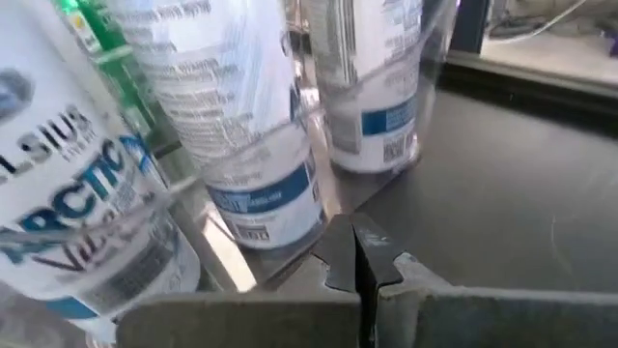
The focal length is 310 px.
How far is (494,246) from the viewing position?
0.539 ft

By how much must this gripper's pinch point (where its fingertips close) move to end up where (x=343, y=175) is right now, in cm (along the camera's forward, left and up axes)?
(10.9, -1.1, 1.8)

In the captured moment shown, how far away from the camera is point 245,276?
0.171m

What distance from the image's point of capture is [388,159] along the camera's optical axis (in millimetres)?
203

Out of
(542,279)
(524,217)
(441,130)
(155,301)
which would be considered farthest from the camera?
(441,130)

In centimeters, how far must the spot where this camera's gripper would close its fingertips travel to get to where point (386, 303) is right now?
5.0

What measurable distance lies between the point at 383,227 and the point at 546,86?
181mm

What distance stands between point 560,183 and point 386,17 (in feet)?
0.485

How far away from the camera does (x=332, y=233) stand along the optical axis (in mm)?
87

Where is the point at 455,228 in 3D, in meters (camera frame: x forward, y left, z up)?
(0.176, -0.081, -0.031)

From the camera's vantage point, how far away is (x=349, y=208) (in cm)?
19.9

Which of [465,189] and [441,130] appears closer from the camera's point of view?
[465,189]

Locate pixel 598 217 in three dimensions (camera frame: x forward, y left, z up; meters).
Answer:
(0.169, -0.156, -0.023)

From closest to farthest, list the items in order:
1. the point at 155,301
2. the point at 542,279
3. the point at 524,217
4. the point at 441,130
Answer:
the point at 155,301 → the point at 542,279 → the point at 524,217 → the point at 441,130

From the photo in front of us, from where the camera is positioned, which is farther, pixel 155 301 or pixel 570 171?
pixel 570 171

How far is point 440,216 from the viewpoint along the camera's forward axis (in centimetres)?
18.4

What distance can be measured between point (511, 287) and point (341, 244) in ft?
0.377

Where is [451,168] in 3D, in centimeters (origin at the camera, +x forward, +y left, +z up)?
(21.3, -9.5, 0.4)

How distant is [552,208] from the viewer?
0.581ft

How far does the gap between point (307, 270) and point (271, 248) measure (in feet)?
0.364

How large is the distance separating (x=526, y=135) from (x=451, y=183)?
8.0cm

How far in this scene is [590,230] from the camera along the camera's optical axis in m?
0.163

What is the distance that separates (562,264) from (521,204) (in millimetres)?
40

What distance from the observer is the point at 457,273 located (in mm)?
156

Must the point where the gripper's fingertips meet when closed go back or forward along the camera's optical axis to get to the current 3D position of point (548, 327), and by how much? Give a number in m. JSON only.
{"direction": "back", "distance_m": 0.075}

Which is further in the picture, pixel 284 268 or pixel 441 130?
pixel 441 130

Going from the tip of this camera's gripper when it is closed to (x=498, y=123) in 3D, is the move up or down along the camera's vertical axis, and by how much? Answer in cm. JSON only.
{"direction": "up", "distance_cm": 5.9}
